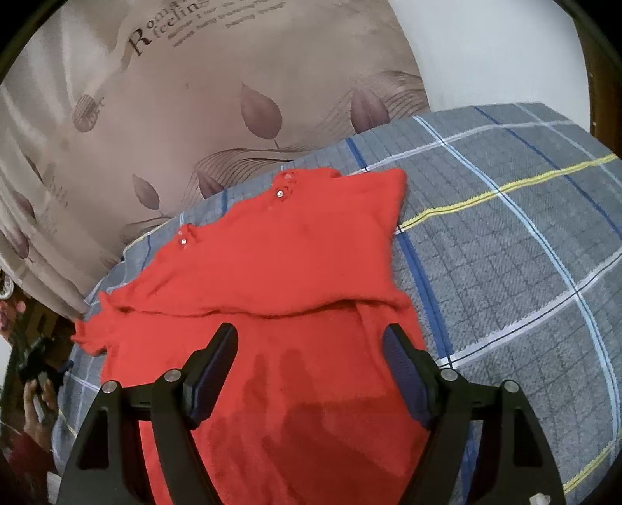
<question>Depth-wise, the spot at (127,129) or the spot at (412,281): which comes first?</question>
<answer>the spot at (412,281)</answer>
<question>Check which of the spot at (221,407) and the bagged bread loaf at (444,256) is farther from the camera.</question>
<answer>not found</answer>
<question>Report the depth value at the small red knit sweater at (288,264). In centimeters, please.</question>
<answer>18.2 cm</answer>
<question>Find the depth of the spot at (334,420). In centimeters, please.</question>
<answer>10.6 cm</answer>
